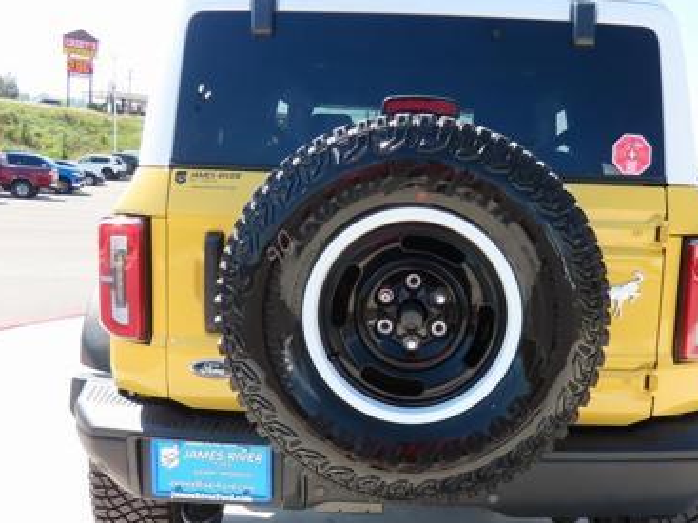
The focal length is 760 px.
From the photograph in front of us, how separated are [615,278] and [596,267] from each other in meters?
0.34

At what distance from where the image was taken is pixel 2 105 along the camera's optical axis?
67590 mm

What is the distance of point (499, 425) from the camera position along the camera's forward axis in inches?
72.8

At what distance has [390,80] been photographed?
2.37 m

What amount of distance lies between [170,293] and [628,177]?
4.57 feet

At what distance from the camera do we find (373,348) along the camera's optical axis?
6.40 ft

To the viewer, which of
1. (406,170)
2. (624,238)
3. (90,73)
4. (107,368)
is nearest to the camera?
(406,170)

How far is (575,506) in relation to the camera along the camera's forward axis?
6.95 ft

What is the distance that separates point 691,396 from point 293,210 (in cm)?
134

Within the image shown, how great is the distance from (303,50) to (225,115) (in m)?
0.31

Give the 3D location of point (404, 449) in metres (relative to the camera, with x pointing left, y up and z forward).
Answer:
(-0.14, -0.46, 1.84)

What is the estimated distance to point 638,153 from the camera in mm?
2253

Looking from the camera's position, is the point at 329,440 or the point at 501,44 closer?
the point at 329,440

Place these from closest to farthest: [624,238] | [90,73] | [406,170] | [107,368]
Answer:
[406,170]
[624,238]
[107,368]
[90,73]

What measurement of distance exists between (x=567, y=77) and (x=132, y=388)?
163 cm

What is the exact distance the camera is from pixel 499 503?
210 cm

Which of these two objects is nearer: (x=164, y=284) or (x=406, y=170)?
(x=406, y=170)

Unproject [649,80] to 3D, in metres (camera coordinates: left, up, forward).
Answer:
(-0.92, 0.55, 2.28)

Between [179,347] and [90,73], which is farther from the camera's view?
[90,73]

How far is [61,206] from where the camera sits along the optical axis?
24987 millimetres

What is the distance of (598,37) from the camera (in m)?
2.30

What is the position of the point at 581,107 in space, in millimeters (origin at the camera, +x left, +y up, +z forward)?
(-715, 475, 2308)

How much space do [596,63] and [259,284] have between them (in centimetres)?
125
